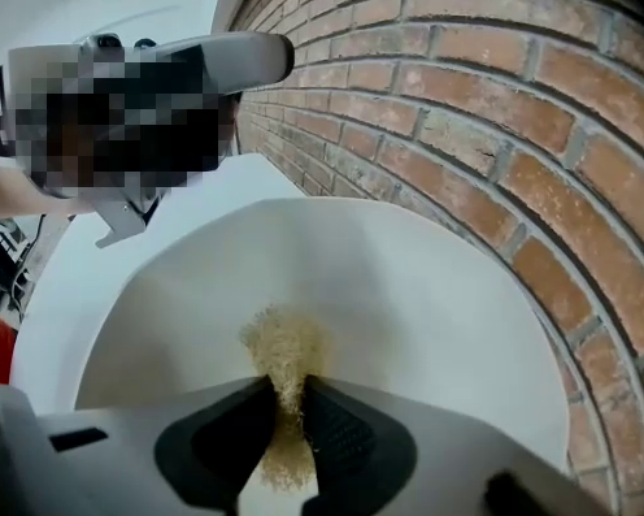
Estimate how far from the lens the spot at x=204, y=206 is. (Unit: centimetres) That's 36.8 centimetres.
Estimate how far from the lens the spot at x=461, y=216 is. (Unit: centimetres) That's 23.5 centimetres.
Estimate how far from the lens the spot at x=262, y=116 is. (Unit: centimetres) That's 81.8 centimetres.
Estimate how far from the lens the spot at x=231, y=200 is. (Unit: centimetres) That's 38.2 centimetres.
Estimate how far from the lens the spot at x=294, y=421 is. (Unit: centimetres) That's 8.7 centimetres.
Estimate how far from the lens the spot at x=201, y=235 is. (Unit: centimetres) That's 13.2 centimetres.
